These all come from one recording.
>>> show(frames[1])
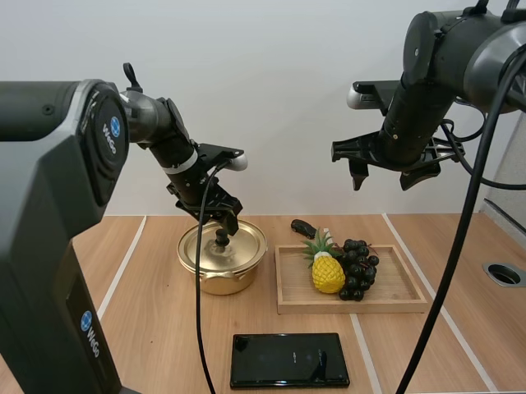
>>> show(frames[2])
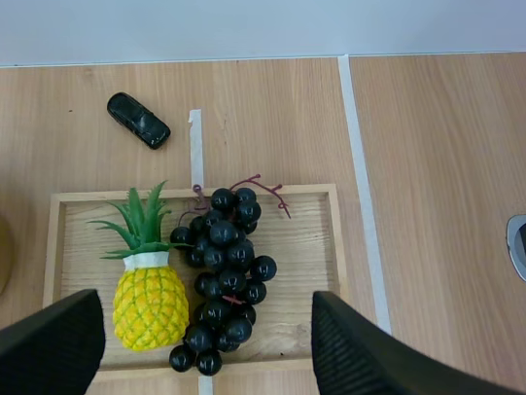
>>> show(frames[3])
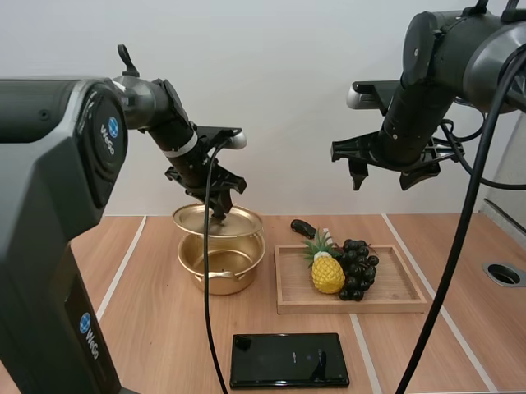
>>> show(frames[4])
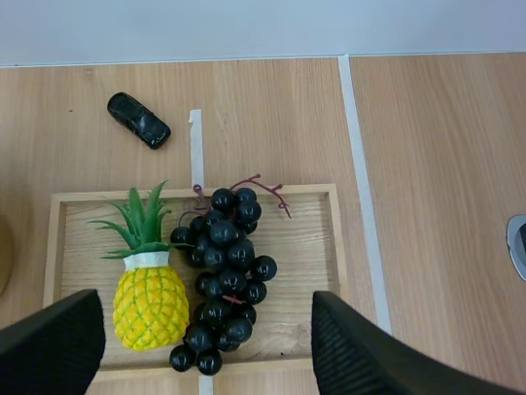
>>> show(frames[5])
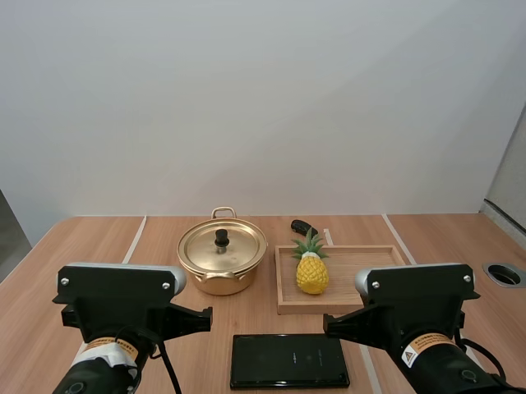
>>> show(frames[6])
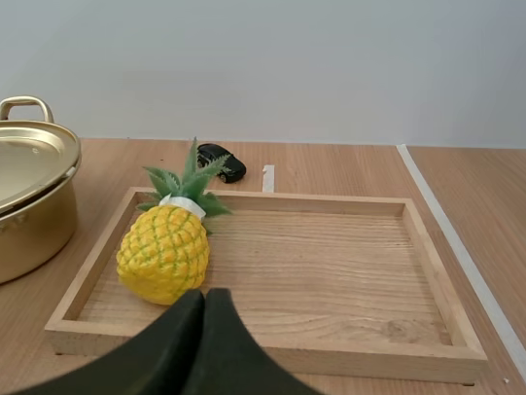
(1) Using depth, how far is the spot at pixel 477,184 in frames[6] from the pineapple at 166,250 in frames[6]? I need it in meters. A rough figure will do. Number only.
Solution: 0.34
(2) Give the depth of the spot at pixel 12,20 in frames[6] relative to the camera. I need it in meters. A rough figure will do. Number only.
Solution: 0.41
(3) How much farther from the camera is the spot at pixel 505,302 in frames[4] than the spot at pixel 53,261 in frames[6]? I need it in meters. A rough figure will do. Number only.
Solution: 0.06
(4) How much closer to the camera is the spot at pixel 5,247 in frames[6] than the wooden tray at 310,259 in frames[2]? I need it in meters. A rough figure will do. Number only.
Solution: 0.09
